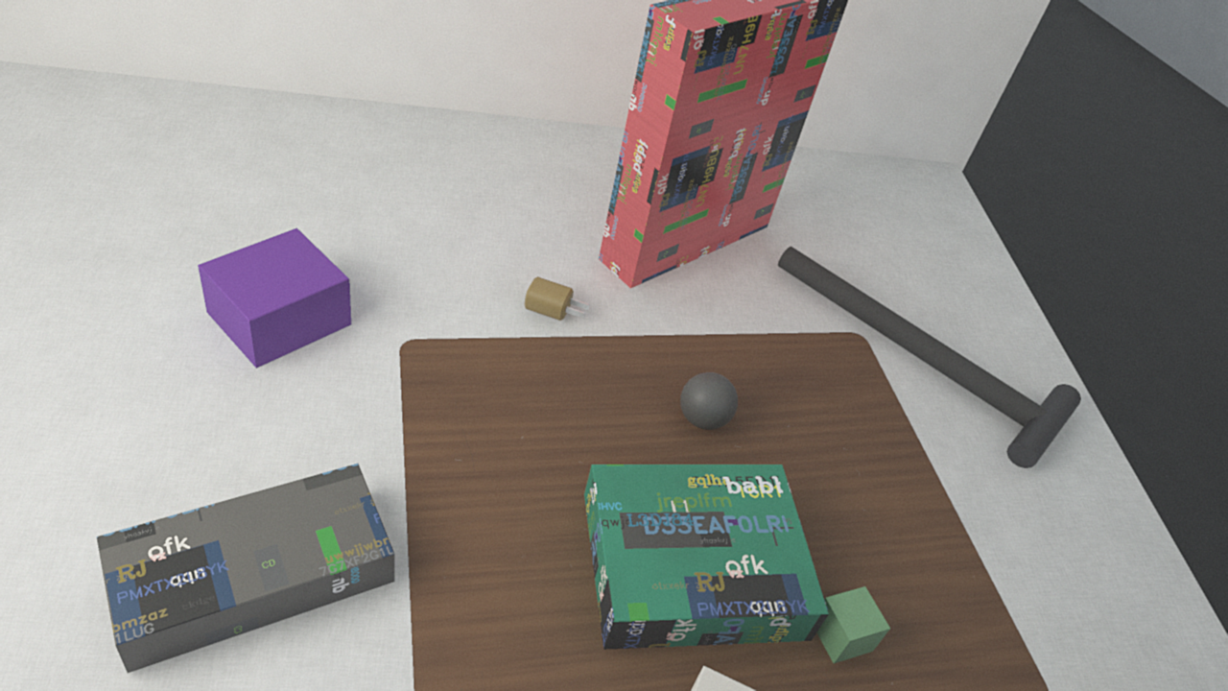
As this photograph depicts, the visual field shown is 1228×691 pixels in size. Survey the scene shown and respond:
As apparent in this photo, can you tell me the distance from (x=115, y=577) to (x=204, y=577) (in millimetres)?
53

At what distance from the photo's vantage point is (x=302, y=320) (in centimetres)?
77.2

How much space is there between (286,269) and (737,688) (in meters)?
0.488

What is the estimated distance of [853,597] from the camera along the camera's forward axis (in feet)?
2.192

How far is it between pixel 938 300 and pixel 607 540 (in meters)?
0.515

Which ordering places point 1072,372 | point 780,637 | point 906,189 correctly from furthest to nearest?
point 906,189
point 1072,372
point 780,637

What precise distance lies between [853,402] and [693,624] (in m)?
0.311

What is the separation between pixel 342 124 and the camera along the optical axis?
103.3 cm

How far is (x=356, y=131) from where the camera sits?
1028 mm

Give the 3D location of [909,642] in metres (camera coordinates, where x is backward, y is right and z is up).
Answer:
(-0.689, 0.219, -0.220)

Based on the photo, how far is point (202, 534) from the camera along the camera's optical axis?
0.614m

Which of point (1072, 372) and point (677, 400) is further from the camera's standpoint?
point (1072, 372)

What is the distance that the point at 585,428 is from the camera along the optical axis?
0.782m

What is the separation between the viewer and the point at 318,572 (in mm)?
609

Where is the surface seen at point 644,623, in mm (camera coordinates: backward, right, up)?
(-624, 20, -186)

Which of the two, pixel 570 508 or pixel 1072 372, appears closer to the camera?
pixel 570 508

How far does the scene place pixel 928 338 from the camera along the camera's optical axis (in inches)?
35.51
